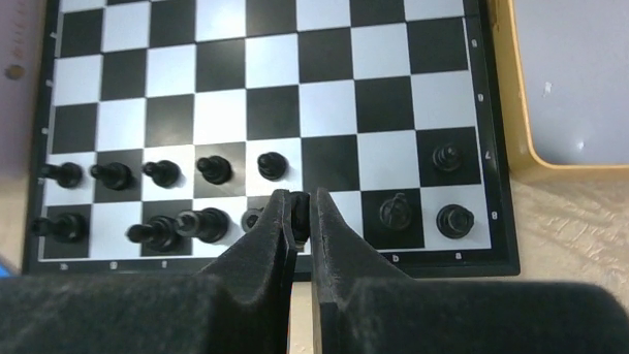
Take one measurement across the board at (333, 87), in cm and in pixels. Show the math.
True size: about 27.8 cm
Opposite edges: (39, 87), (496, 87)
Apparent size = 496 - 39 = 457 px
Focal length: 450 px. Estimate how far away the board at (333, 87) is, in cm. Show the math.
Depth = focal length * true size / apparent size = 450 * 27.8 / 457 = 27.4 cm
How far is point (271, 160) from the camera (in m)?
0.245
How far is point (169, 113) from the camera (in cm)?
26.8
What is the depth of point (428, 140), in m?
0.242
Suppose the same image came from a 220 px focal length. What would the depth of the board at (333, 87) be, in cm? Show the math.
Depth = focal length * true size / apparent size = 220 * 27.8 / 457 = 13.4 cm
